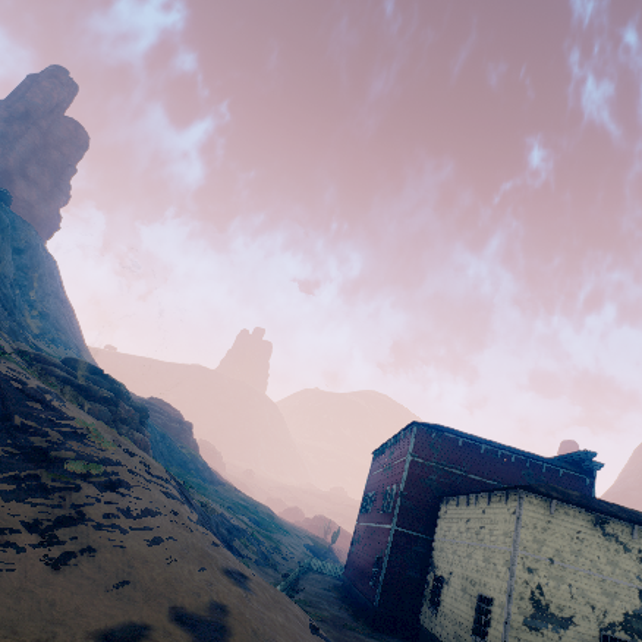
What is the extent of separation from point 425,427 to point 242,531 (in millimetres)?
20925

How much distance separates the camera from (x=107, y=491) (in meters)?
17.6

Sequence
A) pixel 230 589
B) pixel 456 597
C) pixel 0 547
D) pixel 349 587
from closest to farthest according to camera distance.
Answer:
1. pixel 0 547
2. pixel 230 589
3. pixel 456 597
4. pixel 349 587

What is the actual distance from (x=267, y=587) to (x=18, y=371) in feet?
46.0

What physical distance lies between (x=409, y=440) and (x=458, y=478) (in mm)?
3650

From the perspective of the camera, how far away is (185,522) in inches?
732

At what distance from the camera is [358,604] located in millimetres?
30591

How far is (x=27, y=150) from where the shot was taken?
8129cm

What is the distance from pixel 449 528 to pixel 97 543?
53.6 feet

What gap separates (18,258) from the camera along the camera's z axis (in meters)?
63.9

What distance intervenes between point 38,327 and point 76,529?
52.8 meters

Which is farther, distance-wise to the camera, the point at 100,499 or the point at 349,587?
the point at 349,587

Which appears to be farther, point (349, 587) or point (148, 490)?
point (349, 587)

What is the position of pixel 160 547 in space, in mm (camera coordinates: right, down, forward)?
(-4934, 7161, 15790)

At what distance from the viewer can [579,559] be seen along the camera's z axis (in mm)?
16180

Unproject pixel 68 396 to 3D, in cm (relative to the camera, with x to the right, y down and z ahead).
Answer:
(-1245, 376, 2529)

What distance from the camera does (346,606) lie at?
29.7m

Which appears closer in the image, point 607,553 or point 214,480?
point 607,553

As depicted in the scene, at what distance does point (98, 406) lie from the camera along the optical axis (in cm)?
3040

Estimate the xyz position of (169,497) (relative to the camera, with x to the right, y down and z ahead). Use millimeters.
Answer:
(-5952, 7130, 20059)

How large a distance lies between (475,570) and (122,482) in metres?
14.3

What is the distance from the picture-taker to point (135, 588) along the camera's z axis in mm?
13223

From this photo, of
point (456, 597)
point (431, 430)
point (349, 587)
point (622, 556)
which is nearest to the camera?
point (622, 556)
